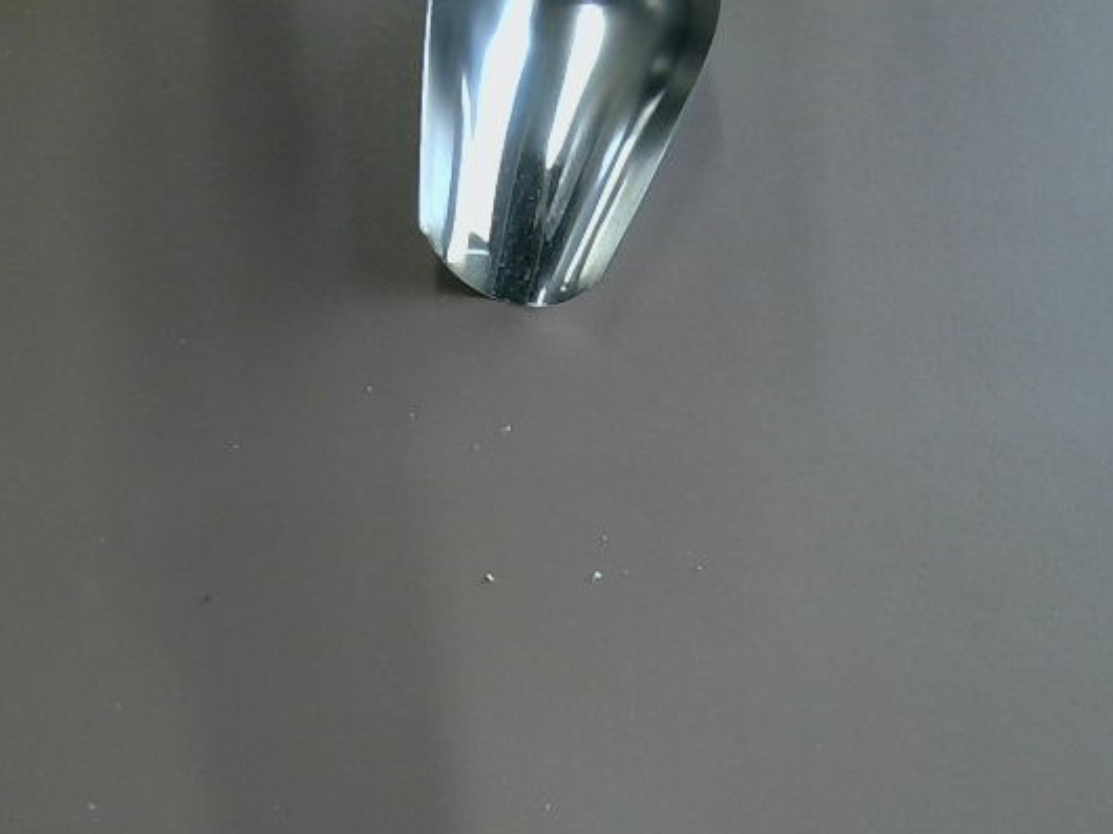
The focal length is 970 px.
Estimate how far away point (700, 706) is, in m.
0.358
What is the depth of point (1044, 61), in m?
0.356
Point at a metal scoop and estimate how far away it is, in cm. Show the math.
Pixel: (551, 137)
Edges: (418, 154), (664, 154)
Size in the image = 664 − 418 = 246 px
Real size ≈ 8.4 cm
Depth = focal length × real size / size in the image = 970 × 8.4 / 246 = 33.1 cm
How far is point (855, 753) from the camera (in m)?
0.357
